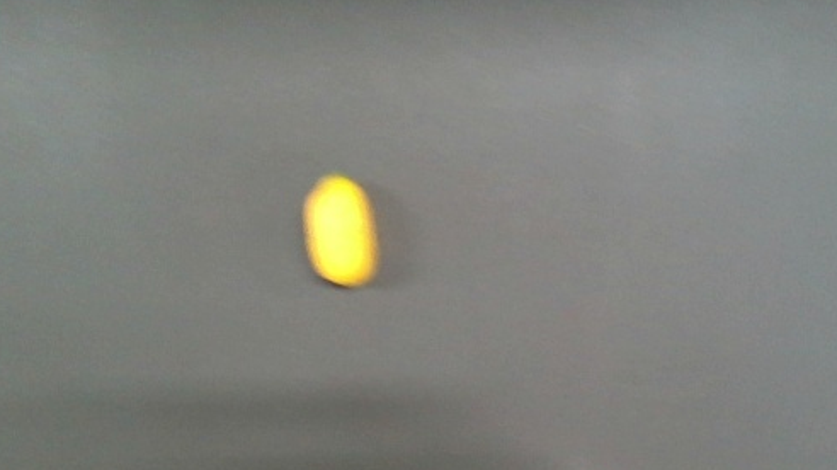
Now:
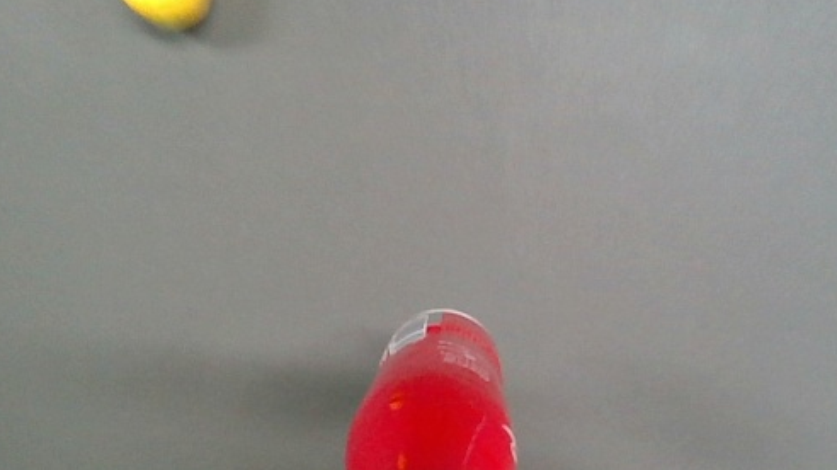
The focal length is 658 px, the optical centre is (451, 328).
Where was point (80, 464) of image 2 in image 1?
out of view
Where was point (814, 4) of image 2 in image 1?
[779, 205]
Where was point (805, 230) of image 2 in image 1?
[794, 356]
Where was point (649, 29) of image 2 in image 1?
[667, 235]
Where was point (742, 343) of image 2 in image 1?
[760, 439]
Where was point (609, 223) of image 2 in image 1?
[655, 369]
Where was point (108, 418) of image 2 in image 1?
out of view
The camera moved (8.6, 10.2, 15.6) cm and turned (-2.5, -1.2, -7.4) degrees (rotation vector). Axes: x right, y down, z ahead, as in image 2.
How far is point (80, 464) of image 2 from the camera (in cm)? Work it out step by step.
Same point in image 1: out of view, so can't triangulate
Depth by eye ≈ 47.2 cm
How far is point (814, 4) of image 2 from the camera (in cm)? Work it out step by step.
Same point in image 1: (779, 205)
Lens distortion: small
Corrected for the turn = (779, 205) rotated by (2.5, 1.2, 7.4) degrees = (814, 219)
Shift in y = 219 - 4 = 215 px
Pixels from centre = 219 - 328 = -109 px
Depth = (focal length · move down - pixels from centre · move ahead) / shift = (658 · 10.2 - (-109) · 15.6) / 215 = (6711.6 - (-1700.4)) / 215 = 8412 / 215 = 39.1 cm
